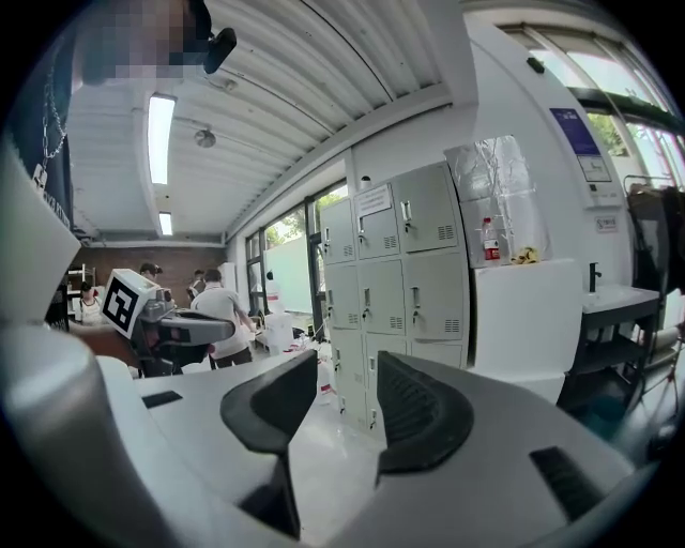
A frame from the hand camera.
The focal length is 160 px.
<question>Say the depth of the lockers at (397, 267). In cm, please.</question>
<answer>Roughly 84.9 centimetres.</answer>
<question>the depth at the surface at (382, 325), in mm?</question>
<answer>Roughly 912 millimetres.</answer>
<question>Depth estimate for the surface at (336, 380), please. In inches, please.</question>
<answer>Roughly 45.7 inches.</answer>
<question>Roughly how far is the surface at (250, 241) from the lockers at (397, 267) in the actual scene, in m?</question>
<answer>Roughly 4.269 metres.</answer>
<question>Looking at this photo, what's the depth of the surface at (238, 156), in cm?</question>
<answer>Roughly 157.1 centimetres.</answer>
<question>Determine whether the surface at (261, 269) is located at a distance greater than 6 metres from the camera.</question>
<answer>No.</answer>
